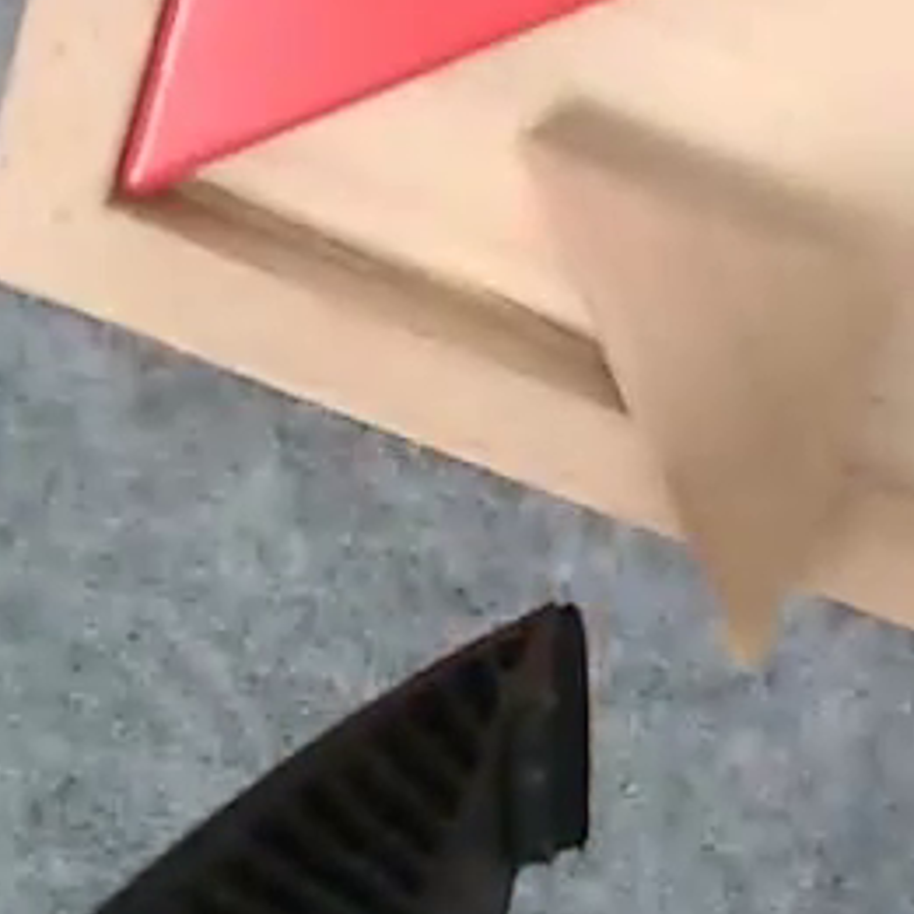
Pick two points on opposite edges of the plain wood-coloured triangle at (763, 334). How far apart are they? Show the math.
True size ≈ 2.5 cm
Edges: (625, 395), (885, 281)
Size in the image = sqrt((885 - 625)^2 + (395 - 281)^2) = 284 px
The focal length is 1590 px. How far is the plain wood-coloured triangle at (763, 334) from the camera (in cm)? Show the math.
Depth = focal length * true size / size in the image = 1590 * 2.5 / 284 = 14.0 cm
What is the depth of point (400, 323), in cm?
13.7
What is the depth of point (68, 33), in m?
0.127
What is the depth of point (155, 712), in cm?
16.2
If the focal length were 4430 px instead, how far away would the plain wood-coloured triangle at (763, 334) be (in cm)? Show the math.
Depth = focal length * true size / size in the image = 4430 * 2.5 / 284 = 39.0 cm
